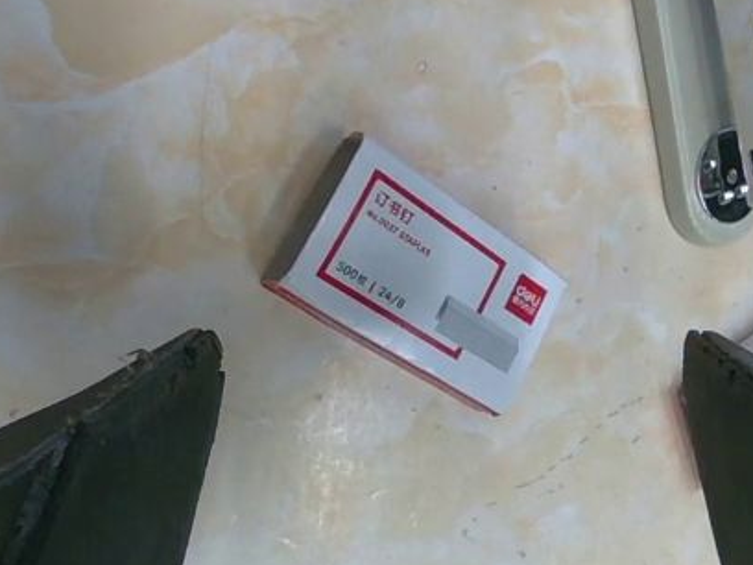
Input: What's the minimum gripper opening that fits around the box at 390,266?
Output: 3.9 centimetres
